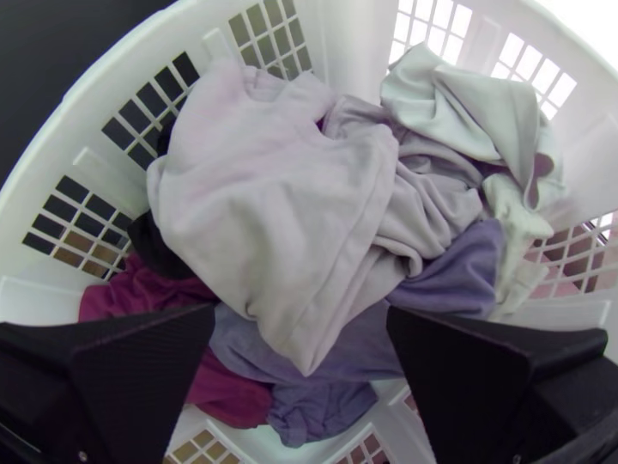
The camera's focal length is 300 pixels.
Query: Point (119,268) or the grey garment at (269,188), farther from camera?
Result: Point (119,268)
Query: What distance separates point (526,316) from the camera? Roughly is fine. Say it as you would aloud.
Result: Twenty centimetres
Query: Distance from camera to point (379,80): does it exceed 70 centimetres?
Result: No
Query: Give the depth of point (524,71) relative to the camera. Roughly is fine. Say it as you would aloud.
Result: Twenty centimetres
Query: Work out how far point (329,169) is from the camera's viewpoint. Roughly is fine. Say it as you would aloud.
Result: Eighteen centimetres
